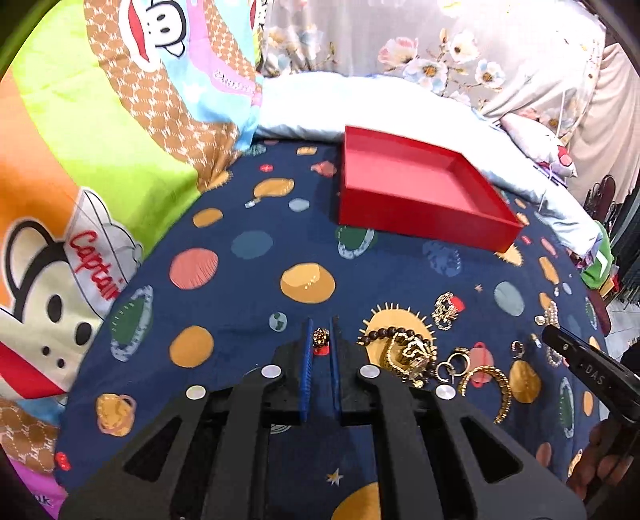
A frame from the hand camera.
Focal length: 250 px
Please tell me the depth of point [198, 308] as seen from the camera. Roughly is fine.
18 cm
how far is it point [496, 259] to point [279, 447]
Roughly is fine.
32 cm
Is point [468, 173] nearer than 20 cm to the camera or not? Write 1 for yes and 0 for no.
0
What is the depth value of point [279, 447]? Roughly is fine.
12 cm
What's the distance from my viewpoint to point [230, 173]? Roughly is fine.
34 cm
Give the depth of point [496, 259] relative to the camera. Roughly is fine.
26 cm
Which is closer: point [294, 363], point [363, 65]?
point [294, 363]
Estimate the distance that separates point [198, 308] and point [363, 65]. Roughly is fine.
122 cm
